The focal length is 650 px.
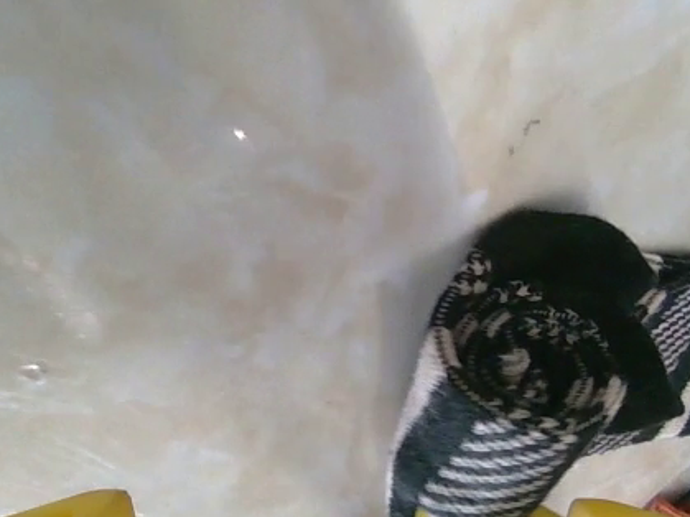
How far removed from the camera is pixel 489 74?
118 mm

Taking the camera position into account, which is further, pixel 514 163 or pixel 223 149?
pixel 514 163

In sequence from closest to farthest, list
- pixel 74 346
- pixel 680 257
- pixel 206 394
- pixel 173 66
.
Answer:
pixel 173 66, pixel 74 346, pixel 206 394, pixel 680 257

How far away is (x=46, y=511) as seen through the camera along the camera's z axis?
3.21 inches

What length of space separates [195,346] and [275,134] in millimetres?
48

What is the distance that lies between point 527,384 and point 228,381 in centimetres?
6.3

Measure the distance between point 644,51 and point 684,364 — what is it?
103 millimetres

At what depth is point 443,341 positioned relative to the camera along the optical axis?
5.13 inches

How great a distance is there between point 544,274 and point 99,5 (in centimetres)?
9.9

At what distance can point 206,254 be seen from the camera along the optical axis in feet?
0.387

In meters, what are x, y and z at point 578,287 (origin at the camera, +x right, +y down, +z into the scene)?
(0.051, 0.006, 0.140)

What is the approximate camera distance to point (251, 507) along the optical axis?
17.2cm

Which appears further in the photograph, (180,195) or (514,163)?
(514,163)

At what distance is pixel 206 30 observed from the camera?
0.095m

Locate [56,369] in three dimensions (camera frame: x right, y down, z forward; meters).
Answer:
(-0.054, 0.021, 0.120)

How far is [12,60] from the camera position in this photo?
3.46 inches

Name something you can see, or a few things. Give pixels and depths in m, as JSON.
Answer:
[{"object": "pale marbled tabletop", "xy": [158, 221], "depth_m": 0.110}, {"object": "black-and-white striped fabric sock", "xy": [521, 369], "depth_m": 0.128}]

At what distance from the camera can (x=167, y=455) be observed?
0.146 metres
